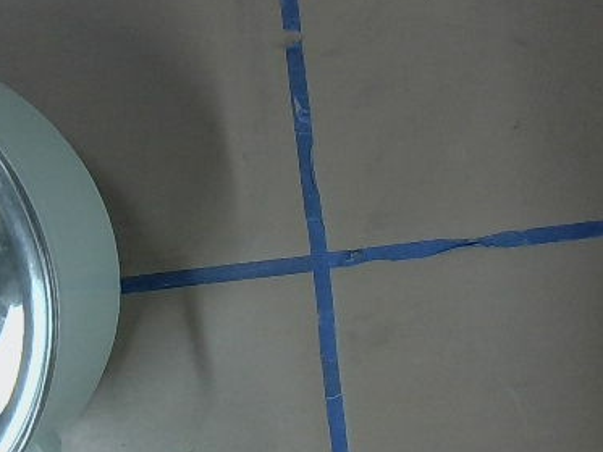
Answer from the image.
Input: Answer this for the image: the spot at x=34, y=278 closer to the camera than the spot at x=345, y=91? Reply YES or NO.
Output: YES
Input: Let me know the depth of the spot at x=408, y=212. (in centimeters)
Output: 44.6
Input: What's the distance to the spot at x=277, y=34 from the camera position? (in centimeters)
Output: 43.7
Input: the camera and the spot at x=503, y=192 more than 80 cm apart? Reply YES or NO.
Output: NO
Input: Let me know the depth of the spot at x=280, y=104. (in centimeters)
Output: 44.0
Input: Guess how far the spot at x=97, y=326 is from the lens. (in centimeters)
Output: 39.7
